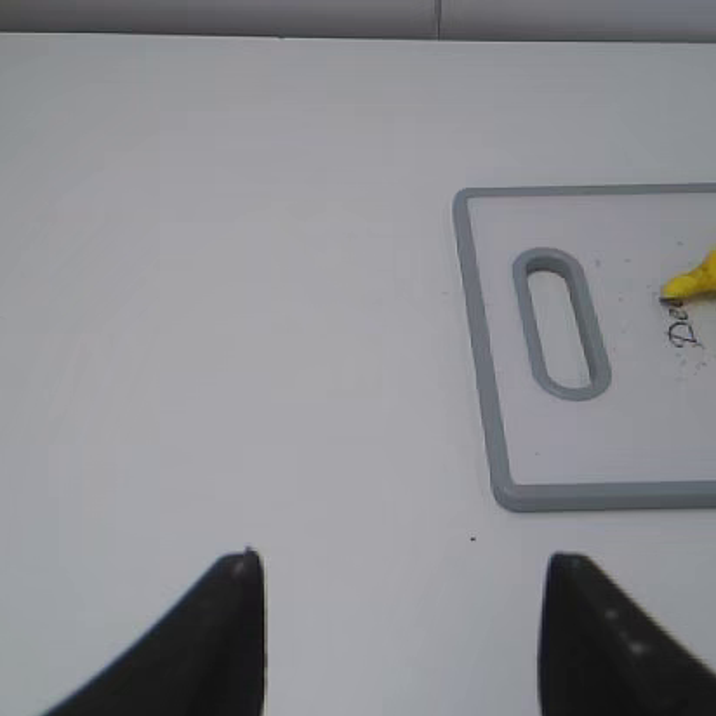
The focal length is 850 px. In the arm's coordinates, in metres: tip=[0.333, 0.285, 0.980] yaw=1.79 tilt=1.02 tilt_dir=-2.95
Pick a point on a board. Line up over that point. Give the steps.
Board: at (485, 348)
Where the gripper would land: below the picture
Offset right in the picture ≈ 0.057 m
Offset up in the picture ≈ 0.247 m
Picture right, in the arm's axes = (cos(yaw), sin(yaw)) = (cos(1.79), sin(1.79)) = (-0.217, 0.976)
Picture up, in the arm's axes = (-sin(yaw), cos(yaw)) = (-0.976, -0.217)
Move = offset right × picture right + offset up × picture up = 0.057 × (-0.217, 0.976) + 0.247 × (-0.976, -0.217) = (-0.253, 0.002) m
Goal = tip + move = (0.333, 0.285) + (-0.253, 0.002) = (0.080, 0.287) m
Distance to move = √((-0.253)² + 0.002²) = 0.253 m
Lined up before the move (within 0.02 m)? 0.253 ≥ 0.02, so no
